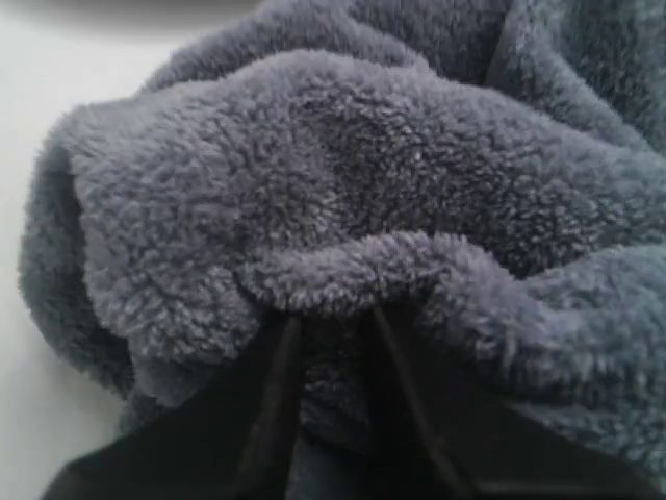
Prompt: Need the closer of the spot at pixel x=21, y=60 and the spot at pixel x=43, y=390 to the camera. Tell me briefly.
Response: Pretty sure it's the spot at pixel x=43, y=390.

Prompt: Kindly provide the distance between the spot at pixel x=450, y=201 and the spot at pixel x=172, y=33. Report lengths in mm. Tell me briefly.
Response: Best guess: 156 mm.

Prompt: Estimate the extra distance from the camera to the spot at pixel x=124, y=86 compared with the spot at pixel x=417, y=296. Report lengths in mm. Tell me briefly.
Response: Looks like 104 mm.

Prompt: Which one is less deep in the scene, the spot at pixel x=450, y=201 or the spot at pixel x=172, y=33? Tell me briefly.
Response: The nearer one is the spot at pixel x=450, y=201.

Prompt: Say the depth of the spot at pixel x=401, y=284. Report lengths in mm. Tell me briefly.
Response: I'd estimate 100 mm.

